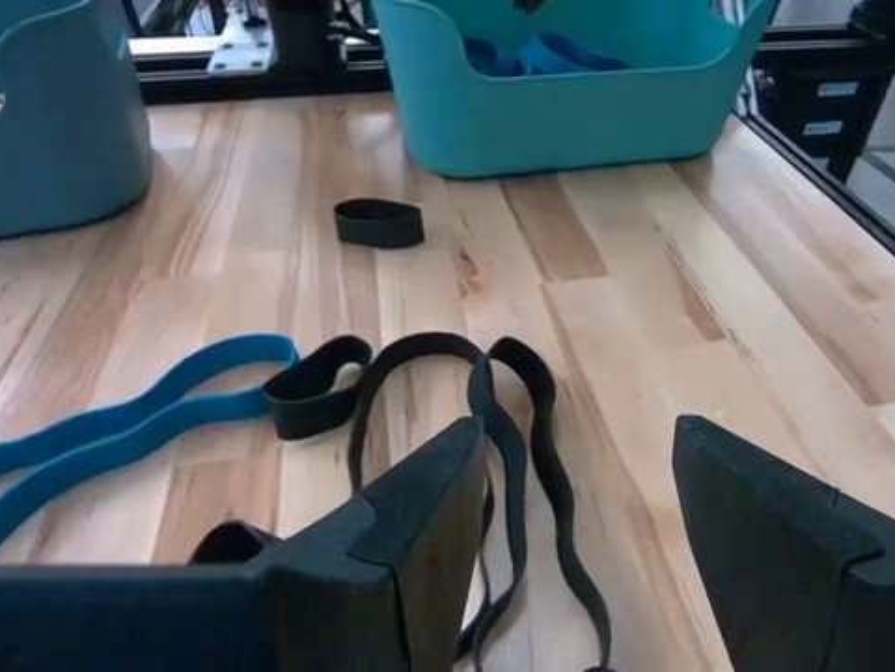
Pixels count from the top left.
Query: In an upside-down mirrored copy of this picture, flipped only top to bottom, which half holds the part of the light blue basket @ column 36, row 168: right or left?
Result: left
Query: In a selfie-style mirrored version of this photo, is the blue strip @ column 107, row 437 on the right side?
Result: yes
